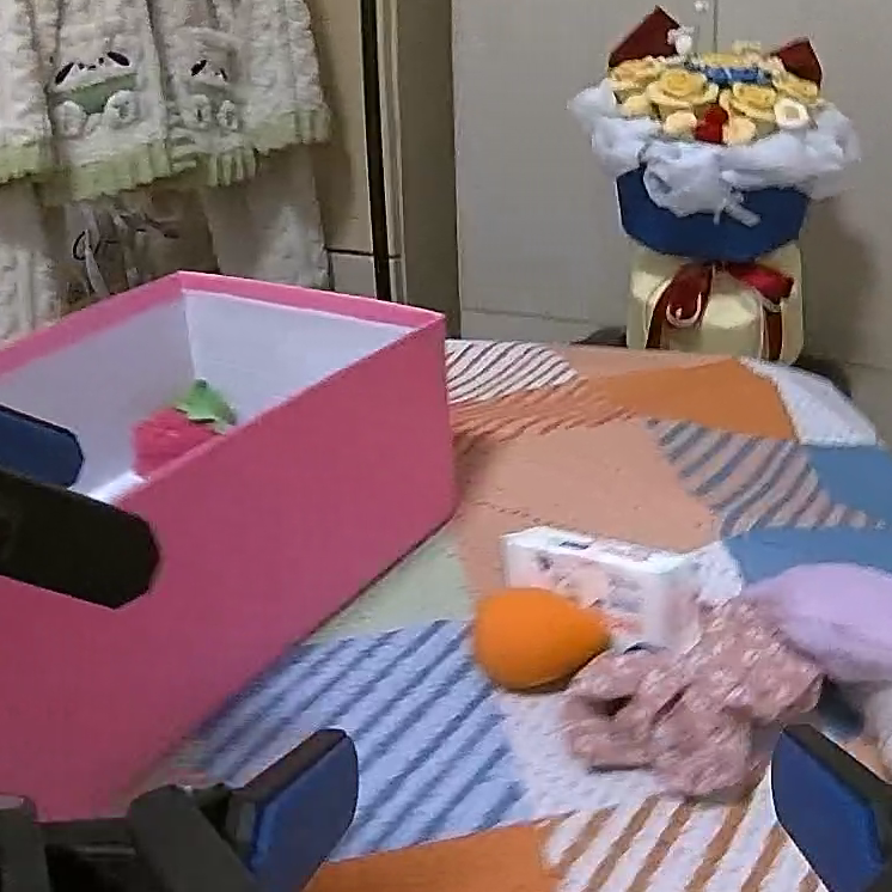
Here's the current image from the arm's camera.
<question>teleop here, will the plush toy @ (533,640) fit between the pads at 5.6 cm open?</question>
<answer>yes</answer>
<question>how long the plush toy @ (533,640) in real life
I need it in cm. Tell me briefly.</question>
<answer>Roughly 5.5 cm at its longest.</answer>
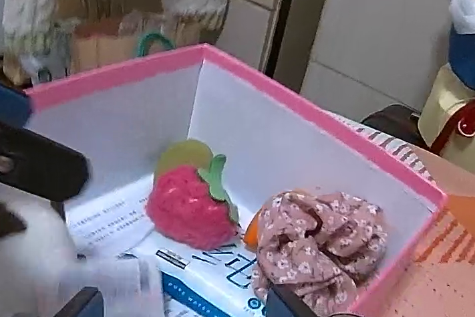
<question>teleop here, will the strawberry @ (190,206) fit between the pads at 3 cm open?</question>
<answer>no</answer>
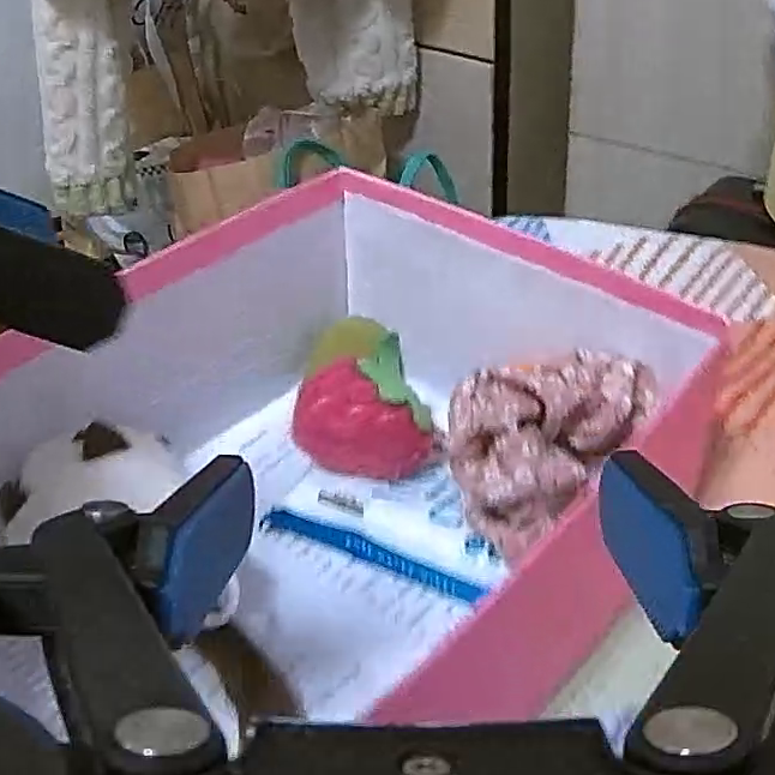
<question>teleop here, will the pink plush strawberry @ (361,418) fit between the pads at 3 cm open?</question>
<answer>no</answer>
